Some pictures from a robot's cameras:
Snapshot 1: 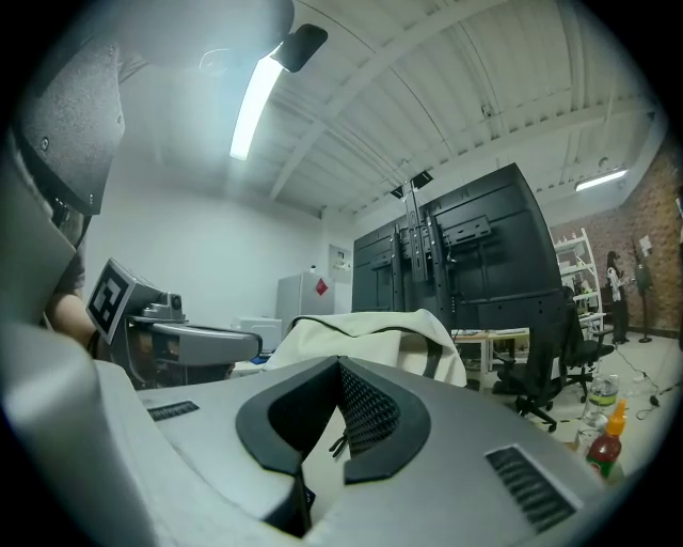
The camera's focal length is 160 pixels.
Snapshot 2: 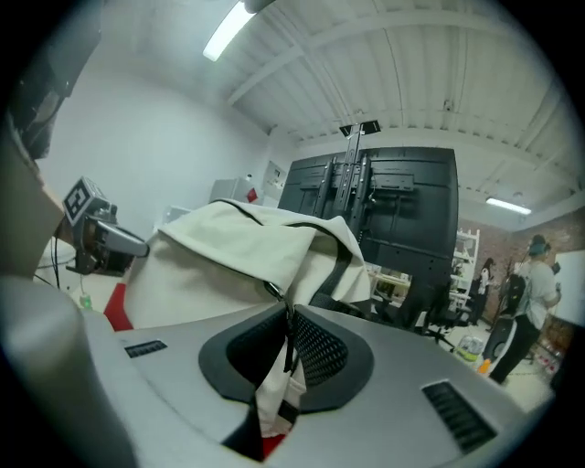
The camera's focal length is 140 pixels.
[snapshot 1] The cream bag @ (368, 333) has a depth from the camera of 0.24 m.
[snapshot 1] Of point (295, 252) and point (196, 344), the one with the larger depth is point (295, 252).
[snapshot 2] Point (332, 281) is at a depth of 0.15 m.
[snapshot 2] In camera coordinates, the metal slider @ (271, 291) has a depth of 0.12 m.
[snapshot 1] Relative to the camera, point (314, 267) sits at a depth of 2.02 m.
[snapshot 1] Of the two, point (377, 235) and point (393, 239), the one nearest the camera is point (393, 239).
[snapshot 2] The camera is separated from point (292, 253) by 0.15 m.
